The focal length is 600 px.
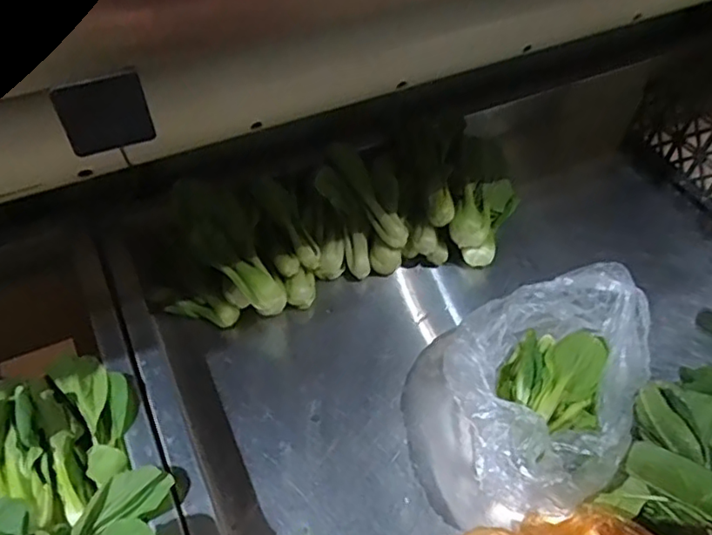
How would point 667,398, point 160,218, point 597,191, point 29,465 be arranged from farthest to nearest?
point 597,191 → point 160,218 → point 667,398 → point 29,465

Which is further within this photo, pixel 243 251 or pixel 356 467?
pixel 243 251

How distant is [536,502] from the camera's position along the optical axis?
21.56 inches

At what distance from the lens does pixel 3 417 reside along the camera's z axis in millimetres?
544

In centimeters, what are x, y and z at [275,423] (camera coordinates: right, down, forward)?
(-8.7, 16.9, 64.4)

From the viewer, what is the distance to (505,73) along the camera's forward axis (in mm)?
902

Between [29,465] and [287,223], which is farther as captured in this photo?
[287,223]

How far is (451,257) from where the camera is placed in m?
0.788

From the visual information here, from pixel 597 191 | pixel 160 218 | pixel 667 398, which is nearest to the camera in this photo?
pixel 667 398

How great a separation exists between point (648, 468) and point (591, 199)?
0.440m

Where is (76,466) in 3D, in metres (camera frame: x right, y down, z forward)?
(-0.258, 0.183, 0.548)

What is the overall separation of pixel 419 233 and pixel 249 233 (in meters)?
0.215

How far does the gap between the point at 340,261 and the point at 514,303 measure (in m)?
0.220

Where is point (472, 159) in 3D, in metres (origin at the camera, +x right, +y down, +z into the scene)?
(0.160, -0.150, 0.822)

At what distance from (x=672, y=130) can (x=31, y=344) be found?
36.16 inches

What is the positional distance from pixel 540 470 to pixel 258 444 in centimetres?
28.6

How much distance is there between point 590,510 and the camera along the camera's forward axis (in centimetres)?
55.7

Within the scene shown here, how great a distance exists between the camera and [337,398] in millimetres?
672

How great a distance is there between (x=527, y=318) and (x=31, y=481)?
0.525 m

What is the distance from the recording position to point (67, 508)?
1.709 feet

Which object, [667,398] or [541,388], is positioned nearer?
[667,398]

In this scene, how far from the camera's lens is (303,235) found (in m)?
0.741

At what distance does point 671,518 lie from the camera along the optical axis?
0.567m
